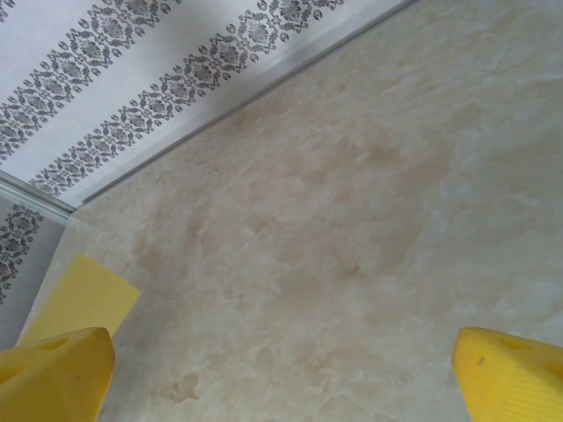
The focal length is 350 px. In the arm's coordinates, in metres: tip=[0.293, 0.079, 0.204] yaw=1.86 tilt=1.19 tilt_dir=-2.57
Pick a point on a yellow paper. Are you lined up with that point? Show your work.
Yellow paper: pixel (91, 296)
Where the gripper would land if it went straight down: (459, 417)
Offset right in the picture ≈ -0.298 m
Offset up in the picture ≈ 0.120 m
Picture right, in the arm's axes = (cos(yaw), sin(yaw)) = (cos(1.86), sin(1.86)) = (-0.285, 0.958)
Picture up, in the arm's axes = (-sin(yaw), cos(yaw)) = (-0.958, -0.285)
Move = offset right × picture right + offset up × picture up = -0.298 × (-0.285, 0.958) + 0.120 × (-0.958, -0.285) = (-0.030, -0.320) m
New position = tip + move = (0.293, 0.079) + (-0.030, -0.320) = (0.263, -0.241) m
Distance to move = √((-0.030)² + (-0.320)²) = 0.321 m
Lined up (within 0.02 m)? 0.321 ≥ 0.02, so no
